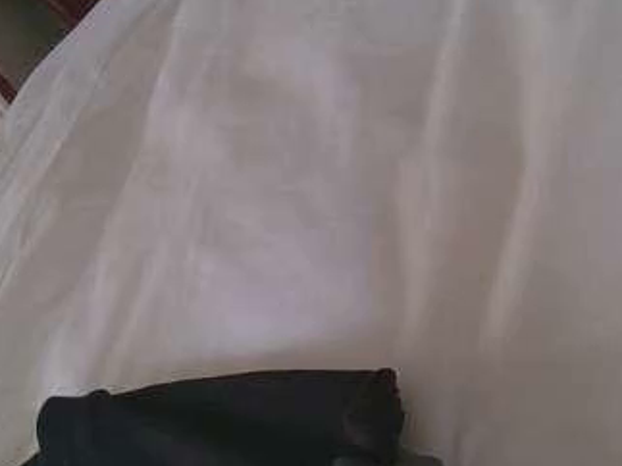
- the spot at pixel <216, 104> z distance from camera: 476 millimeters.
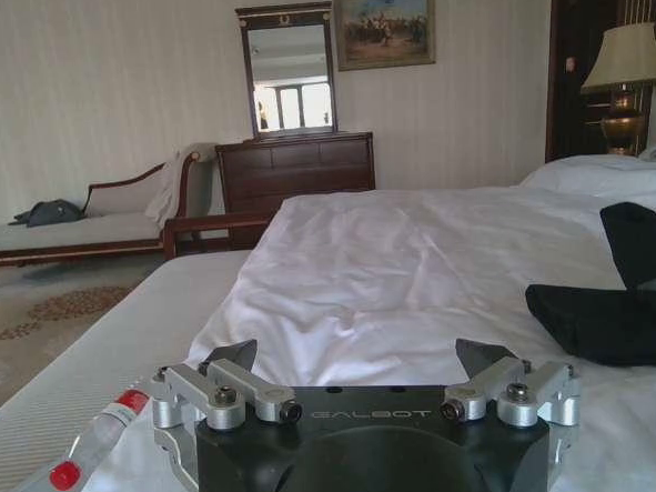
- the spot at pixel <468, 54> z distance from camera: 3596 millimeters.
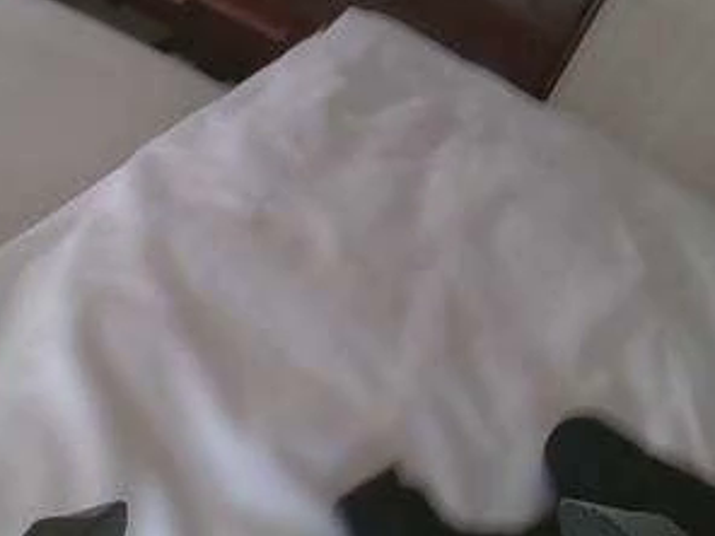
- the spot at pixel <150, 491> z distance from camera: 336 millimeters.
